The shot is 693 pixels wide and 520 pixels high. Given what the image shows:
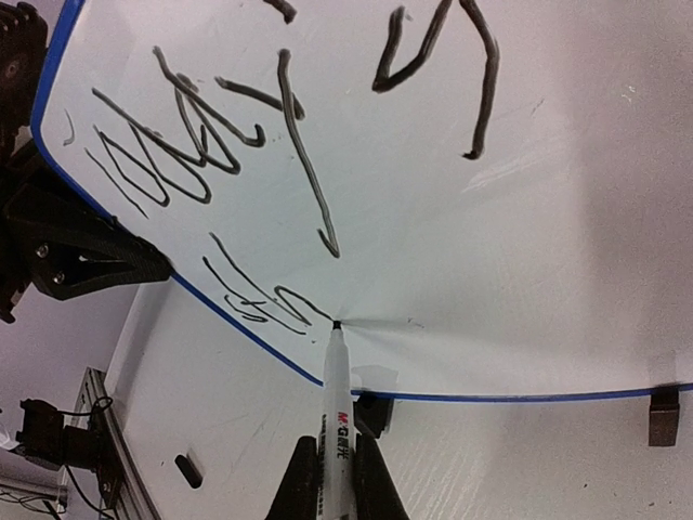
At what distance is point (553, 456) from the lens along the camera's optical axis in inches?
5.53

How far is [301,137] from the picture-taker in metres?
0.077

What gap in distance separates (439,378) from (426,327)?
0.149 ft

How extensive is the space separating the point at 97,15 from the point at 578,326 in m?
0.152

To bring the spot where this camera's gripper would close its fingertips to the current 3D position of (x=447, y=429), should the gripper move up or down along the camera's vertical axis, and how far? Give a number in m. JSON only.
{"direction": "down", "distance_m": 0.039}

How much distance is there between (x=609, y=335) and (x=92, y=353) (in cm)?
76.0

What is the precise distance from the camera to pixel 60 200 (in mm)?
131

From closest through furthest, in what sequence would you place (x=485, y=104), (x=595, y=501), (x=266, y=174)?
(x=485, y=104) < (x=266, y=174) < (x=595, y=501)

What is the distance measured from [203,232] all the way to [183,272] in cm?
4.2

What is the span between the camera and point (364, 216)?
0.090m

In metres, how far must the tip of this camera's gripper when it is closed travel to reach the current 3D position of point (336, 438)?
0.004

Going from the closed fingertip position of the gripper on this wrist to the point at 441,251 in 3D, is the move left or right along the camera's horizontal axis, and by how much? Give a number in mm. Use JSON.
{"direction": "right", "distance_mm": 24}

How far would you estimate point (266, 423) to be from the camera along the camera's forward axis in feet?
0.899

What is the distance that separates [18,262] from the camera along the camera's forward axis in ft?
0.448

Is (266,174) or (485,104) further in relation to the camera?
(266,174)

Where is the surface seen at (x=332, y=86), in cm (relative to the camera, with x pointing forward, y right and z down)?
(6.4, -0.1, -3.3)

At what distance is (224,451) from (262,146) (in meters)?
0.297

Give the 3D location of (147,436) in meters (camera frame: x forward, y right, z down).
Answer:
(0.396, -0.240, 0.219)

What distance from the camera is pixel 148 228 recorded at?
0.134 metres

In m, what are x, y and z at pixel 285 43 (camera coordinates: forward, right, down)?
(0.059, -0.010, -0.040)

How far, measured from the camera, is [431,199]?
0.079 meters

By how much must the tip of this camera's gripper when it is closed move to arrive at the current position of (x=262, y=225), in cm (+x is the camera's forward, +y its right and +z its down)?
(1.4, -2.4, -6.2)

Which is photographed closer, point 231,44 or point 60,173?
point 231,44

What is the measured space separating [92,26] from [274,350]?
0.549ft

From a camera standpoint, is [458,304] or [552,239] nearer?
[552,239]

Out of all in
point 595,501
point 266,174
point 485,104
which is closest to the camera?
point 485,104

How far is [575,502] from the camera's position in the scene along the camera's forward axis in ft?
0.404
